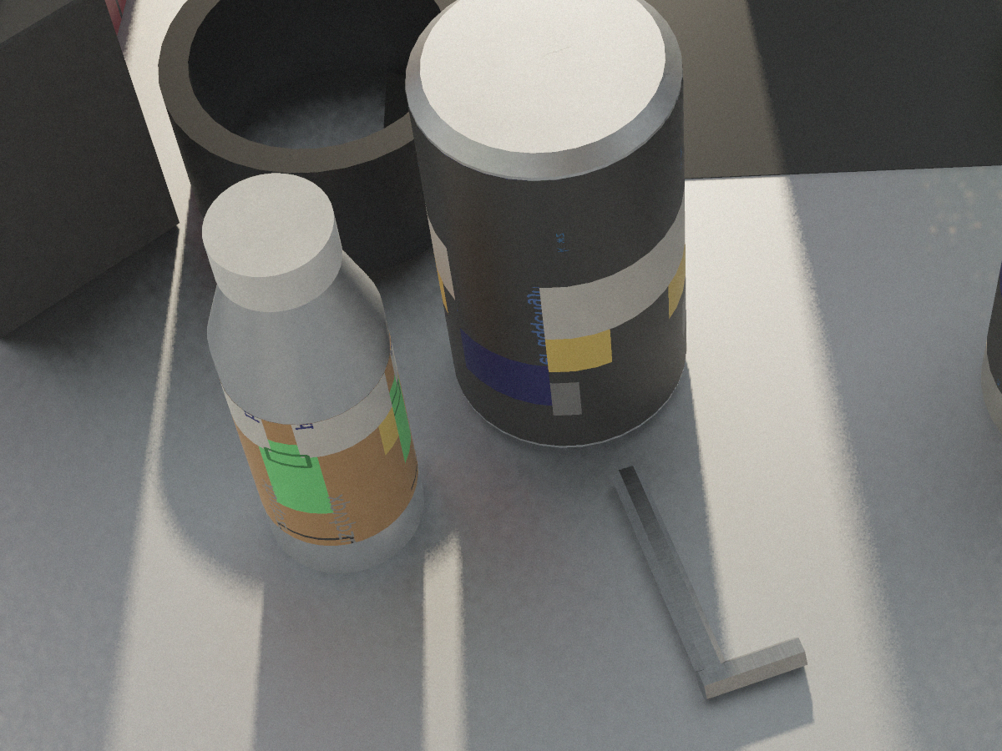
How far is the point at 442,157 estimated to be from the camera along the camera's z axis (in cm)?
47.2

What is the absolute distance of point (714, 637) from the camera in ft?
1.702

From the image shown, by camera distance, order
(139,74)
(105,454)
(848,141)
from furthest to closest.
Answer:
(139,74) > (848,141) > (105,454)

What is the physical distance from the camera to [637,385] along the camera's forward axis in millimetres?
541

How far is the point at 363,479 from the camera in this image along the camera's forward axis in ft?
1.673

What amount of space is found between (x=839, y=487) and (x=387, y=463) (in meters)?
0.125

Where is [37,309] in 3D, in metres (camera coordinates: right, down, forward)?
(-0.137, -0.019, 0.600)

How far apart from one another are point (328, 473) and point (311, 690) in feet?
0.202

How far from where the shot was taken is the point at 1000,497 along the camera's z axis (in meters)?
0.540

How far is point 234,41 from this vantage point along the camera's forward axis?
24.35 inches

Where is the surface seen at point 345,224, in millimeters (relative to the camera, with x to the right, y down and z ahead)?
(-45, -43, 581)

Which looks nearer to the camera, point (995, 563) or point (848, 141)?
point (995, 563)

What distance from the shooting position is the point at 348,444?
19.50 inches

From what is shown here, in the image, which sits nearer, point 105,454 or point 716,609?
point 716,609

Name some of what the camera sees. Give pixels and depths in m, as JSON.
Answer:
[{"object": "bottle", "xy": [310, 376], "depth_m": 0.471}, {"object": "hex key", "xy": [688, 605], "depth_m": 0.521}]

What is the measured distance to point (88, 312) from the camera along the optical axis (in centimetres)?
60.1

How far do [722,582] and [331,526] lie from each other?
0.340ft

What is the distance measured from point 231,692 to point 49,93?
0.169 meters
